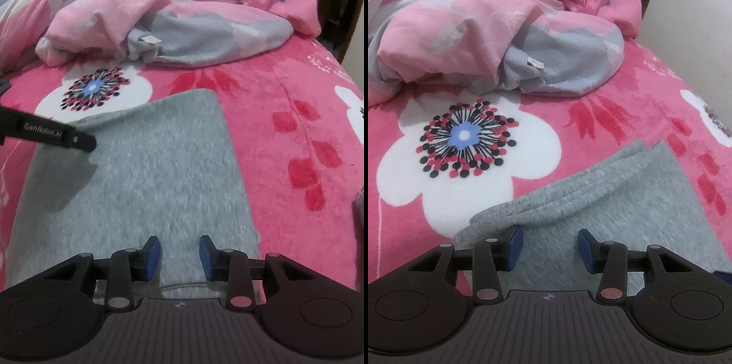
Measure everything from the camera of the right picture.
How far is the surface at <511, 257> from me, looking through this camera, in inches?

The surface at <511, 257> sits about 3.8 inches away.

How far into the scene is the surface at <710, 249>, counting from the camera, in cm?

Estimated at 15.2 centimeters.

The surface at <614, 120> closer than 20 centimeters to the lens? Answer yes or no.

No.

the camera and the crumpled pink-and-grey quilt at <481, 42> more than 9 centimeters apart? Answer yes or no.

Yes.

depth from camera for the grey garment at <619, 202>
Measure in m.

Roughly 0.167 meters from the viewpoint.

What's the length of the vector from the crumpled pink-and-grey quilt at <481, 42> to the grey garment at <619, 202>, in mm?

It's about 226 millimeters.

